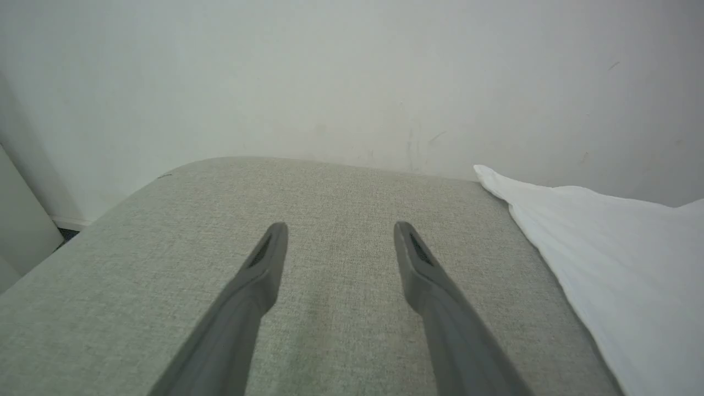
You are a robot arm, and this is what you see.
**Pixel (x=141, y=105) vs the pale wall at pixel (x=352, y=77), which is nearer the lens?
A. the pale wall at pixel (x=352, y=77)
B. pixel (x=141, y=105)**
A. the pale wall at pixel (x=352, y=77)

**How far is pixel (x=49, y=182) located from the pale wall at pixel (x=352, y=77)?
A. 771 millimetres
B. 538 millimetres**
A. 771 millimetres

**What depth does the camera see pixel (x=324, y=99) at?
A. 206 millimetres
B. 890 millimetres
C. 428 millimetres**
C. 428 millimetres

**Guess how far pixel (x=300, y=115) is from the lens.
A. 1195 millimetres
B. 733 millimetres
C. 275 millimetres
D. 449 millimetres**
D. 449 millimetres

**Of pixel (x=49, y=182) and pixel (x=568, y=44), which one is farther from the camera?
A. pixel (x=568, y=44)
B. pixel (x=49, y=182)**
B. pixel (x=49, y=182)

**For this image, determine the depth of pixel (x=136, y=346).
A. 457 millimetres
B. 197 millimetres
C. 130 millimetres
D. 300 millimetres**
C. 130 millimetres

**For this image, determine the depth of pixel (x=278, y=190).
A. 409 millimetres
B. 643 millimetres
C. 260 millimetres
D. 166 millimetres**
C. 260 millimetres

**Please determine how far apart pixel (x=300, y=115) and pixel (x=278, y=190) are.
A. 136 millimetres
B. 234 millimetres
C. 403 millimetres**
B. 234 millimetres

